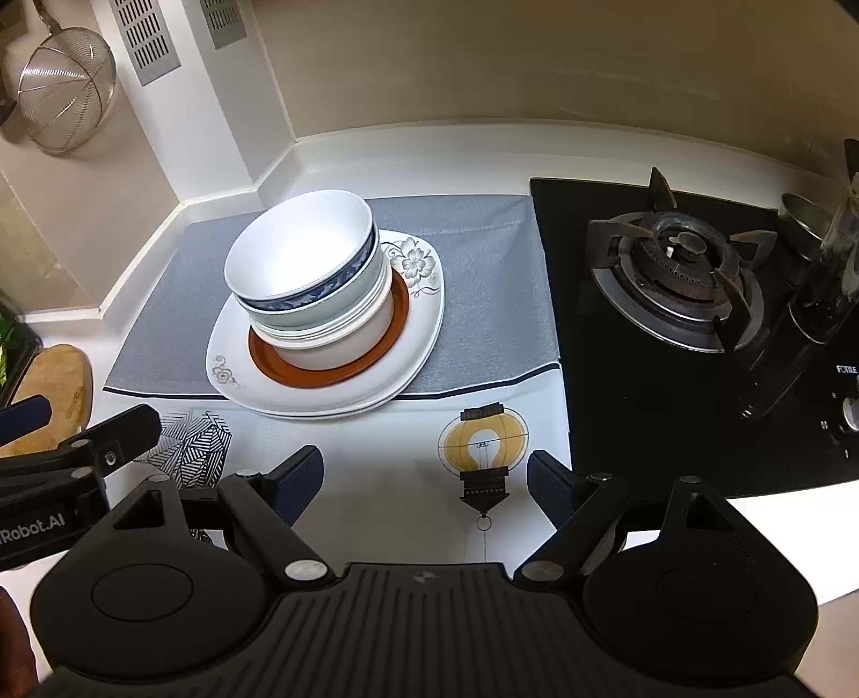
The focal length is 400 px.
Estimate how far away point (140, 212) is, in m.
0.433
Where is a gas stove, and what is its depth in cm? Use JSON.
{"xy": [672, 289], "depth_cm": 31.1}
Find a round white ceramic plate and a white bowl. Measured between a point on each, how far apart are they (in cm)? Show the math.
Round white ceramic plate: pixel (231, 371), depth ≈ 31.7 cm
White bowl: pixel (338, 347), depth ≈ 29.4 cm
Difference in the image plane ≈ 10.4 cm
Depth difference = 31.7 - 29.4 = 2.3 cm
Distance = sqrt(difference in the image plane^2 + depth difference^2) = sqrt(10.4^2 + 2.3^2) = 10.7 cm
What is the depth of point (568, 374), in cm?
30.0
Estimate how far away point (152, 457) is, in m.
0.295
